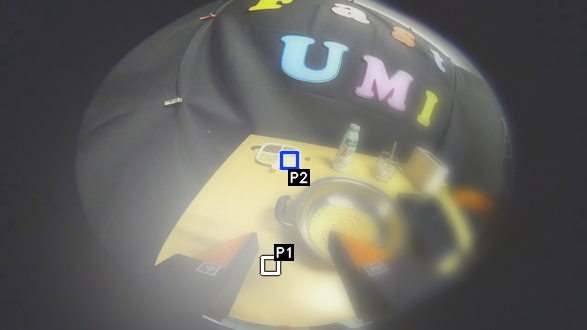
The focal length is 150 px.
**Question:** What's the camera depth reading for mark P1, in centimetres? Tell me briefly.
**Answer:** The estimated depth of mark P1 from the camera is 21.4 centimetres.

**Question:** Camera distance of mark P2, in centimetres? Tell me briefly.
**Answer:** From the lens, mark P2 is about 51.6 centimetres away.

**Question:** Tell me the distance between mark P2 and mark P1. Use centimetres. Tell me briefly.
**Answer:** Straight-line distance, mark P2 to mark P1: 38.1 centimetres.

